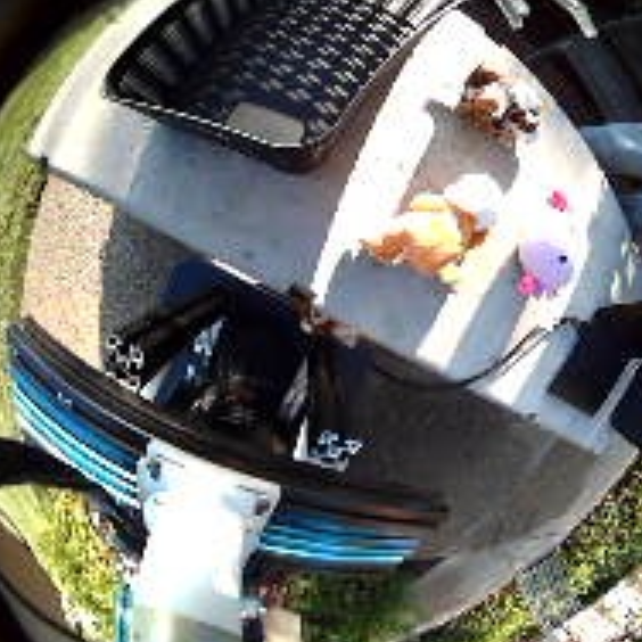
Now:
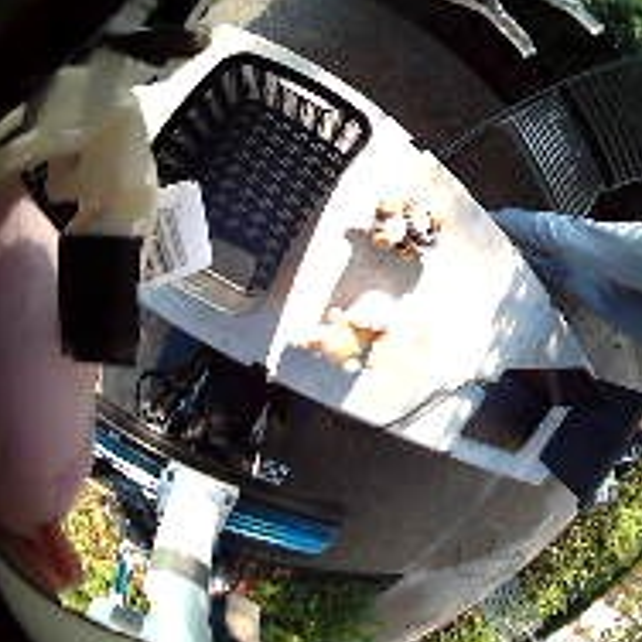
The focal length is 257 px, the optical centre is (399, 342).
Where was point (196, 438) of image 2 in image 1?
[205, 411]
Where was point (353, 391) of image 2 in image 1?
[434, 328]
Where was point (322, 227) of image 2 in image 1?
[396, 93]
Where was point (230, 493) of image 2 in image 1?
[264, 496]
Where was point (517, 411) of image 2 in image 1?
[599, 363]
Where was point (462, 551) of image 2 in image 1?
[502, 530]
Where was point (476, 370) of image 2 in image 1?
[570, 306]
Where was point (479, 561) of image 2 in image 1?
[518, 540]
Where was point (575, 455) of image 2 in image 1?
out of view
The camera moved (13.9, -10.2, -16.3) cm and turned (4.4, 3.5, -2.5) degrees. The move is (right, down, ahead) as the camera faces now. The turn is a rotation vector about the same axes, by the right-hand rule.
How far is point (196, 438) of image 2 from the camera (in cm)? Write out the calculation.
In image 1: (205, 411)
Lens distortion: too large to triangulate
Depth: about 47.1 cm
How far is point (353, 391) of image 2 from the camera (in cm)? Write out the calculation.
In image 1: (434, 328)
Lens distortion: small
With the camera's turn undone = (434, 328) rotated by (-4.4, -3.5, 2.5) degrees = (418, 349)
Shift in x = 418 - 353 = 65 px
Pixels from centre = 418 - 399 = 19 px
Depth = (focal length * move right - pixels from centre * move ahead) / shift = (257 * 13.9 - 19 * (-16.3)) / 65 = (3572.3 - (-309.7)) / 65 = 3882 / 65 = 59.7 cm
